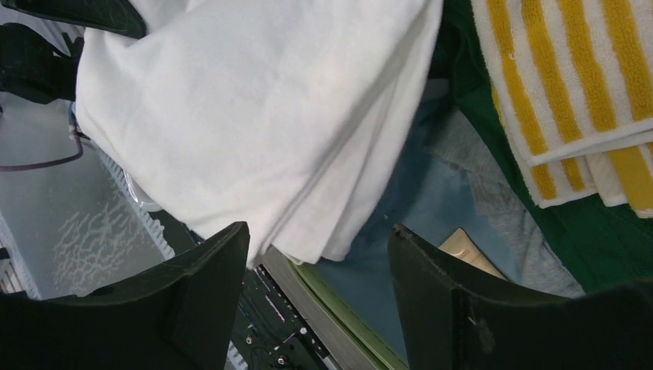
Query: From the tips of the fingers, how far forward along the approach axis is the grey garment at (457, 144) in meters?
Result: 0.113 metres
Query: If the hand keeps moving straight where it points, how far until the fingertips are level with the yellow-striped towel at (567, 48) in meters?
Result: 0.083 metres
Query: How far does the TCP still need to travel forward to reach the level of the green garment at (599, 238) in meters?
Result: 0.029 metres
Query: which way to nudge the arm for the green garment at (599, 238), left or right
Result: Right
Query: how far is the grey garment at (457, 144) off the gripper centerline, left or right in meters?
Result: 0.109 metres right
